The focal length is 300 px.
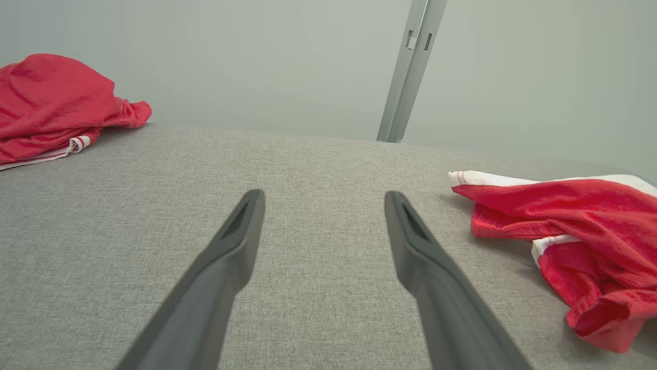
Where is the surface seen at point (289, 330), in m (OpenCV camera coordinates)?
(-0.024, 0.091, 0.186)

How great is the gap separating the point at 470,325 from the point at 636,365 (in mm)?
255

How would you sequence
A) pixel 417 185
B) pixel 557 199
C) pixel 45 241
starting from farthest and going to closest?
pixel 417 185 > pixel 557 199 > pixel 45 241

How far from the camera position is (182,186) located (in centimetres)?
28.2

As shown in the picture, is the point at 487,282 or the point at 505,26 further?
the point at 505,26

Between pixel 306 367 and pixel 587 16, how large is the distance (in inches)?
36.28

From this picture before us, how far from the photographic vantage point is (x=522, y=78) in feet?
2.446

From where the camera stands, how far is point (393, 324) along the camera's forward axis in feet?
0.663

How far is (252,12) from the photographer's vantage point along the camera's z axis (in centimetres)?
59.1

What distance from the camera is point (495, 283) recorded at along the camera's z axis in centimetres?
24.5

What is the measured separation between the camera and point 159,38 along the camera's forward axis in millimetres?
591

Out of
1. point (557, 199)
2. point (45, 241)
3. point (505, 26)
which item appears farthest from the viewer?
point (505, 26)

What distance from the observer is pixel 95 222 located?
22.9 centimetres

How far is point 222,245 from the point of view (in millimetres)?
78

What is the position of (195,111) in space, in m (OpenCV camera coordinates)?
(-0.309, -0.171, 0.683)

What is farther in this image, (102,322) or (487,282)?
(487,282)

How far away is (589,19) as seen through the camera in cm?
68.5

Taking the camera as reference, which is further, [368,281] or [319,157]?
[319,157]

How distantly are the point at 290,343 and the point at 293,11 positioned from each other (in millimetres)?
615

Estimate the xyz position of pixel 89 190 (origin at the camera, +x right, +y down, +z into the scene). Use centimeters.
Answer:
(-21.8, 0.5, 25.9)

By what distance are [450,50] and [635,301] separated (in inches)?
24.98

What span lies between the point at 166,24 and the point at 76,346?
0.620 meters

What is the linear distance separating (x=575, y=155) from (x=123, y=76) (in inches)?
47.13
